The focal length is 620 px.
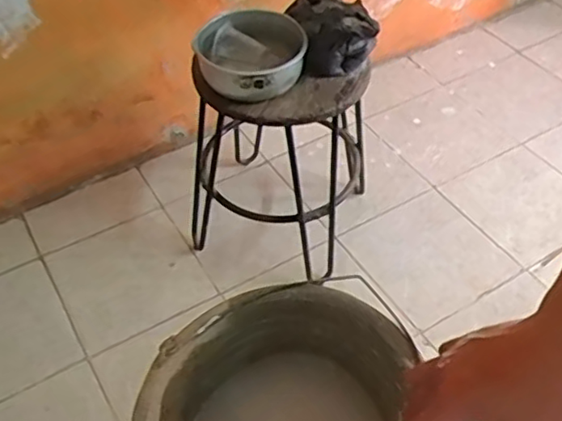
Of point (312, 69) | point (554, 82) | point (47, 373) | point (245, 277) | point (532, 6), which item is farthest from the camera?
point (532, 6)

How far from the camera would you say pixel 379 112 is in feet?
6.04

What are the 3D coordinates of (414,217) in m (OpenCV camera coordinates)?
(0.330, 0.018, 1.547)

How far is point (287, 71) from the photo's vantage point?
1074mm

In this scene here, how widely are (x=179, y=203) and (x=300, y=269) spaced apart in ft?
1.26

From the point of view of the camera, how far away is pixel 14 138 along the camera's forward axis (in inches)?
56.77

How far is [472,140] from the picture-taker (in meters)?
1.76

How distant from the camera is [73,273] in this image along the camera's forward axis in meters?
1.43

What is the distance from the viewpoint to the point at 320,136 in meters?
1.71

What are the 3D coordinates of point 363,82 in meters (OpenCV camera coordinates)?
(0.151, -0.236, 1.148)

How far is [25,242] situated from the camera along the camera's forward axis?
149.5cm

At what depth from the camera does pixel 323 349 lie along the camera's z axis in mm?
611

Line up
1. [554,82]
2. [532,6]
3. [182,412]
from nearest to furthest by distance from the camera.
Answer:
[182,412] < [554,82] < [532,6]

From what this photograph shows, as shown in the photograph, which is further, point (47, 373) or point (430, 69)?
point (430, 69)

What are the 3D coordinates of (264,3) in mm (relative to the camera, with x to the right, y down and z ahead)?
(-44, -528, 1589)

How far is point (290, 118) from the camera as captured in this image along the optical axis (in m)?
1.07

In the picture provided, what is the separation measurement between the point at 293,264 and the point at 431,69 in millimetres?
914

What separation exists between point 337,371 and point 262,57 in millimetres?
710

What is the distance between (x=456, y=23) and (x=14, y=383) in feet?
5.63

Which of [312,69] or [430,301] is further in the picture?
[430,301]

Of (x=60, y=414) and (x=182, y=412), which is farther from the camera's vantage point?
(x=60, y=414)

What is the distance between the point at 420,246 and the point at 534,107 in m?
0.69

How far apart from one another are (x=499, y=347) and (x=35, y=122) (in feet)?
4.22
